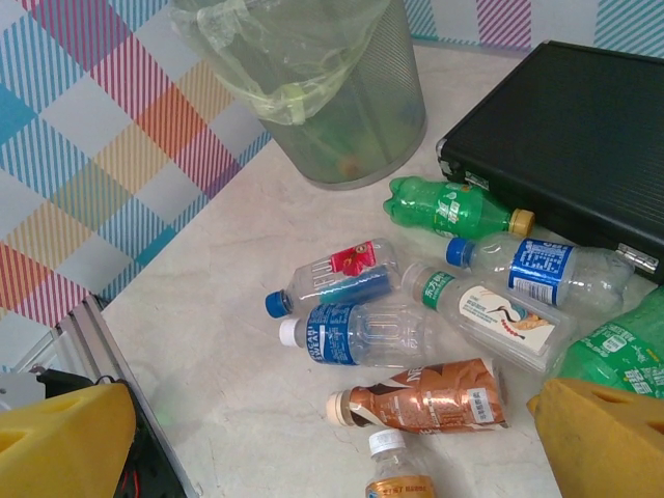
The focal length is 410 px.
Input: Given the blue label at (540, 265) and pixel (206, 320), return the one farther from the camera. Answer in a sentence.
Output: Pixel (206, 320) is deeper.
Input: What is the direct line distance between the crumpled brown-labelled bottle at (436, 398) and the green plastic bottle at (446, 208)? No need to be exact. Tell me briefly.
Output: Looks like 20 cm.
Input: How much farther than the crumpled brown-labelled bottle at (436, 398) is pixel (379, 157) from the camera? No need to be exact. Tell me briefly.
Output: Roughly 21 cm.
